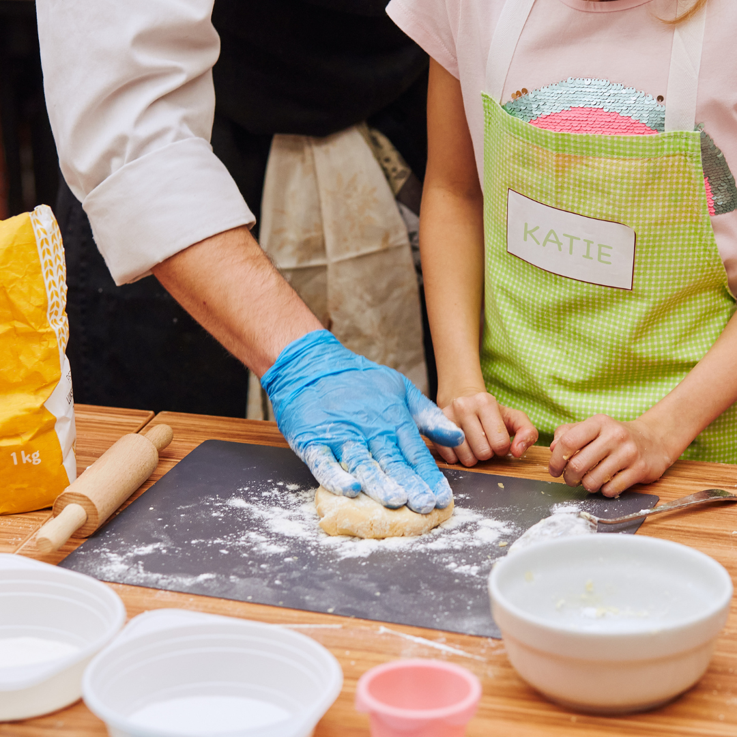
**Out of the wooden rolling pin near (104, 486) and the white ceramic bowl near (610, 619), which one is the farther away? Answer in JSON.**
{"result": "wooden rolling pin"}

**distance camera the dough ball near (372, 517)
Report lengths in centimeters. Answer in JSON.**
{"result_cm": 105.2}

**Width across the white ceramic bowl near (610, 619), please. Report lengths in centimeters. Answer in JSON.**
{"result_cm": 15.6}

**How long does the dough ball near (372, 517) measure from end to end? Report lengths in centimeters. Answer in JSON.**
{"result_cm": 10.6}

**Would the blue nitrile glove near (359, 424) make it through a 20 cm-wide passage? Answer in JSON.**
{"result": true}

